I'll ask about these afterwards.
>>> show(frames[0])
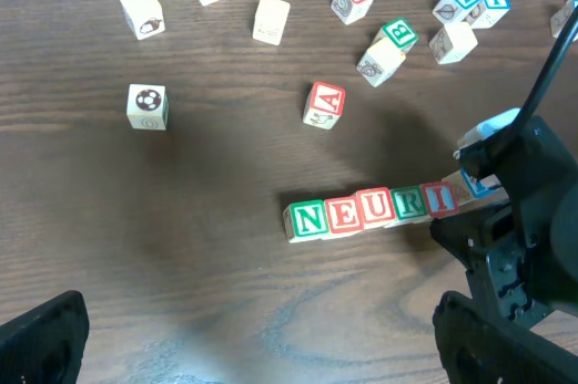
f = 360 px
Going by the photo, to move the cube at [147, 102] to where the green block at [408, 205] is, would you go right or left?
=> right
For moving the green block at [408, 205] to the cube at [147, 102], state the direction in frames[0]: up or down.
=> up
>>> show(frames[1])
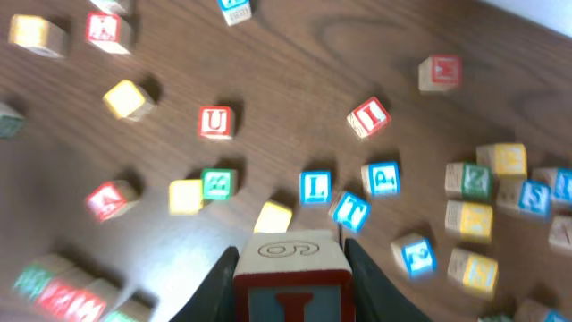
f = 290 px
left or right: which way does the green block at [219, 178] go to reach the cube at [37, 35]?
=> left
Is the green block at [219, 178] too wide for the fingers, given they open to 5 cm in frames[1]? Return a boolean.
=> false
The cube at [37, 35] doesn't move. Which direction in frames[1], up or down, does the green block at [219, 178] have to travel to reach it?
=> up
